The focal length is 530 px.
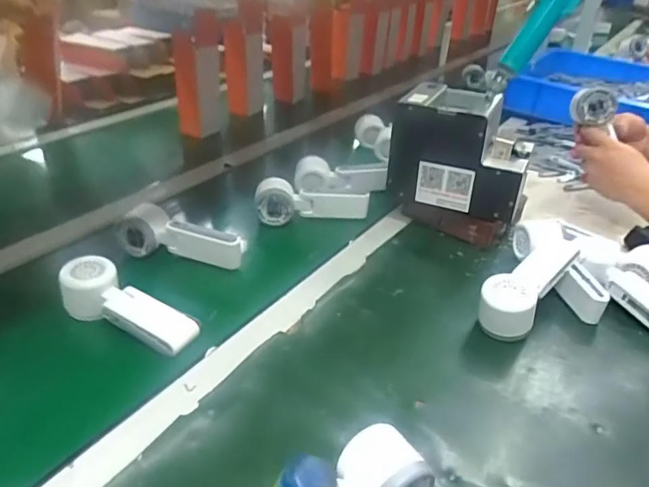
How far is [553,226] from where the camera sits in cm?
69.4

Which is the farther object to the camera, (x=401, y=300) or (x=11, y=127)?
(x=11, y=127)

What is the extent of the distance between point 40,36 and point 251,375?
0.874m

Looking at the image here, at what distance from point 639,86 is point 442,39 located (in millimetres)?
787

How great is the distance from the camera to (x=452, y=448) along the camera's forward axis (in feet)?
1.486

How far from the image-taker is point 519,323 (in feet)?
1.882

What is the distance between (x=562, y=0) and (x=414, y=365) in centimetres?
48.6

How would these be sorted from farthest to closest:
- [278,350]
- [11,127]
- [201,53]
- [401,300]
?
[11,127], [201,53], [401,300], [278,350]

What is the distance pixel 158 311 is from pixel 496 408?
0.347 meters

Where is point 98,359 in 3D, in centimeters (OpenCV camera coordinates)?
(-25.1, 12.8, 59.2)

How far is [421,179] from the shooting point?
722mm

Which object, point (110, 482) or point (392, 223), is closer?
point (110, 482)

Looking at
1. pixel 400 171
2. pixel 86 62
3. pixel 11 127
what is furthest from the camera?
pixel 86 62

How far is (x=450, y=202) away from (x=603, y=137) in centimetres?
28.4

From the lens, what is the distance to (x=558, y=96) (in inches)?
47.98

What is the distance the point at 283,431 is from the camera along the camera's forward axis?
458 millimetres

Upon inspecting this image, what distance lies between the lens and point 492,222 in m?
0.710

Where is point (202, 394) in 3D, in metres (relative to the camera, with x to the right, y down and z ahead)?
(-0.112, 0.138, 0.491)

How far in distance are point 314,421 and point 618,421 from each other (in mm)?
280

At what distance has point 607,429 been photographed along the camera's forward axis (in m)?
0.483

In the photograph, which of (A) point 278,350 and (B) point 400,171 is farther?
(B) point 400,171

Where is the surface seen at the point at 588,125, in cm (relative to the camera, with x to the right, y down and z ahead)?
(39.9, -17.8, 80.8)

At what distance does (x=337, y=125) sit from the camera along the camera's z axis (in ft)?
3.864
